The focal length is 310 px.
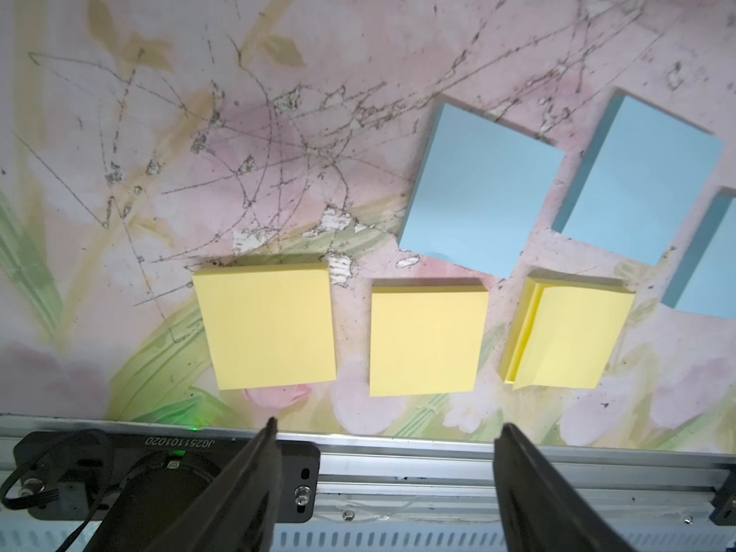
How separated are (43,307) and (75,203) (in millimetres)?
68

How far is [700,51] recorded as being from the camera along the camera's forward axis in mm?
161

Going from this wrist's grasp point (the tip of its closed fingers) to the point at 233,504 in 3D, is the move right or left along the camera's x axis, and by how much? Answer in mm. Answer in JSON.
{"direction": "left", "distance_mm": 36}

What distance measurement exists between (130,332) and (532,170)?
10.36 inches

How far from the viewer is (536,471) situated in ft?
0.24

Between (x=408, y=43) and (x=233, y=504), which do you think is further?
(x=408, y=43)

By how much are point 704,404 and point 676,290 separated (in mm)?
134

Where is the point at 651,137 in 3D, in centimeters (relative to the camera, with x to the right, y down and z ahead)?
(16.5, -7.6, 16.7)

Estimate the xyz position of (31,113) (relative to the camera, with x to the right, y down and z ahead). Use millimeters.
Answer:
(-165, -75, 162)

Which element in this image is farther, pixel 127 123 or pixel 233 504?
pixel 127 123

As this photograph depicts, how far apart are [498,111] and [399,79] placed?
58 mm

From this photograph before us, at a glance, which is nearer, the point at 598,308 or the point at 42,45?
the point at 42,45

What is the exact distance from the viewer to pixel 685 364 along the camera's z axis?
241 mm

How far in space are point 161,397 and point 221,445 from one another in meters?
0.05

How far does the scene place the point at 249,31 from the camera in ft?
0.50

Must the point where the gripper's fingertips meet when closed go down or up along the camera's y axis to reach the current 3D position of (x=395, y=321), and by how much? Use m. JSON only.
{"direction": "up", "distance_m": 0.020}

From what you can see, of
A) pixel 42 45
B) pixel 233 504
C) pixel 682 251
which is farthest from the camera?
pixel 682 251

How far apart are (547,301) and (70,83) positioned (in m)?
0.29

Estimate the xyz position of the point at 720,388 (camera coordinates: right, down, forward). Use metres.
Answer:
(0.309, 0.093, 0.253)

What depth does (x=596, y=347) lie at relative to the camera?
8.53 inches

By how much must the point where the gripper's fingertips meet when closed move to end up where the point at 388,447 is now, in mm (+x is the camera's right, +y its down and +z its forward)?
(11, 83, 159)

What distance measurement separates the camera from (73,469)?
0.751ft

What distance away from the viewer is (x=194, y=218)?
7.24 inches

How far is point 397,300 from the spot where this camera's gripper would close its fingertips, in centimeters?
10.8

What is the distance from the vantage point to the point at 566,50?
0.16 meters

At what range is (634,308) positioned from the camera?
22.0cm

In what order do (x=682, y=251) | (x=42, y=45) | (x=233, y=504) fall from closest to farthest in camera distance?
1. (x=233, y=504)
2. (x=42, y=45)
3. (x=682, y=251)
